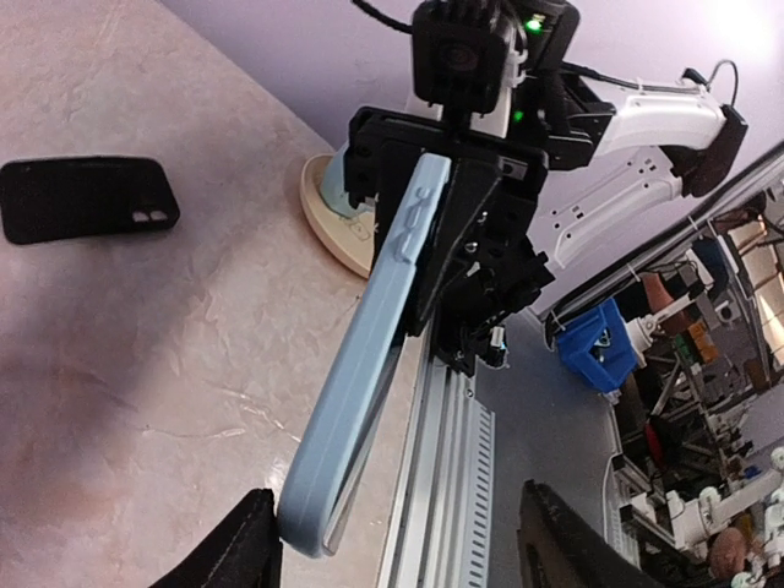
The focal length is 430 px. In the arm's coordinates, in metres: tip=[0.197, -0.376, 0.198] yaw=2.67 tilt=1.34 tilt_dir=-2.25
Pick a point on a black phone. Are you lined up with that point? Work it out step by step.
Black phone: at (71, 196)
Spot straight below the gripper: (178, 566)
Error right in the picture ≈ -0.168 m
Error up in the picture ≈ 0.209 m
Picture right, in the arm's axes = (cos(yaw), sin(yaw)) = (cos(2.67), sin(2.67)) = (-0.891, 0.454)
Picture up, in the arm's axes = (-sin(yaw), cos(yaw)) = (-0.454, -0.891)
Move = error right × picture right + error up × picture up = -0.168 × (-0.891, 0.454) + 0.209 × (-0.454, -0.891) = (0.055, -0.262) m
New position = tip + move = (0.197, -0.376) + (0.055, -0.262) = (0.252, -0.638) m
Length of the move = √(0.055² + (-0.262)²) = 0.268 m
Lined up (within 0.02 m)? 0.268 ≥ 0.02, so no
